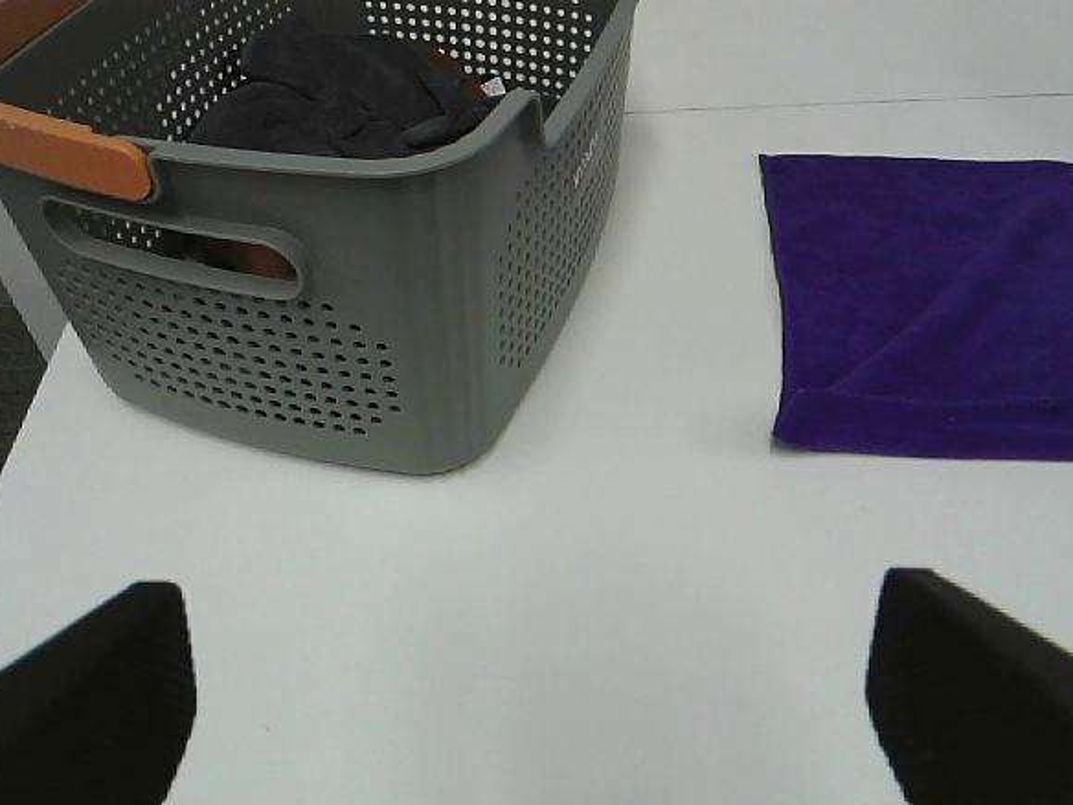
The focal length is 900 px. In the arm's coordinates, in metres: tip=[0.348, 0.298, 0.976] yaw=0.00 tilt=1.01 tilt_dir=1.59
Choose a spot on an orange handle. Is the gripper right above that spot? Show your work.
Orange handle: pixel (45, 138)
Spot straight below the gripper: below the image
Error right in the image ~ -0.175 m
Error up in the image ~ 0.229 m
Image right, in the arm's axes = (cos(yaw), sin(yaw)) = (cos(0.00), sin(0.00)) = (1.000, 0.000)
Image up, in the arm's axes = (-sin(yaw), cos(yaw)) = (0.000, 1.000)
Move = error right * image right + error up * image up = -0.175 * (1.000, 0.000) + 0.229 * (0.000, 1.000) = (-0.175, 0.229) m
Target = tip + move = (0.348, 0.298) + (-0.175, 0.229) = (0.173, 0.527) m
Length of the move = sqrt((-0.175)**2 + 0.229**2) = 0.288 m
Lined up (within 0.02 m)? 0.288 >= 0.02, so no
